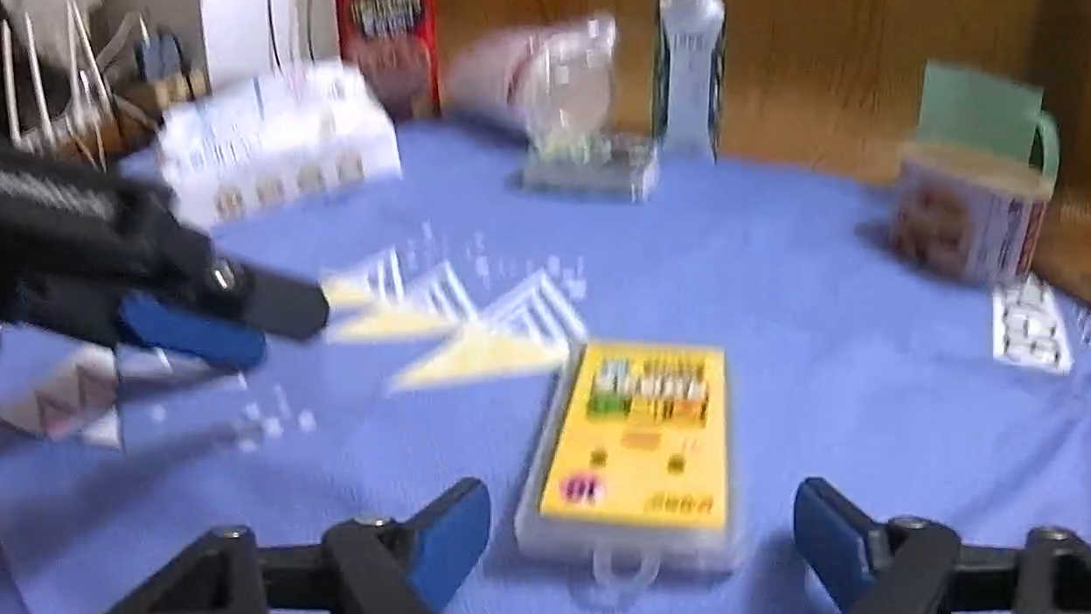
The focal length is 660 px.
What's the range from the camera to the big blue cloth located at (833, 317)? Roughly 239 millimeters from the viewpoint.
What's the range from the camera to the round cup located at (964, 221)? Roughly 268 millimeters from the viewpoint.
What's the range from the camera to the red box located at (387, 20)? Roughly 468 millimeters from the viewpoint.
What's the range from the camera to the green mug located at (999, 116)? Roughly 319 millimeters from the viewpoint.
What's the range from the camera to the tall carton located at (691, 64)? Roughly 402 millimeters from the viewpoint.
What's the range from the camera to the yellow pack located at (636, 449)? Roughly 156 millimeters from the viewpoint.
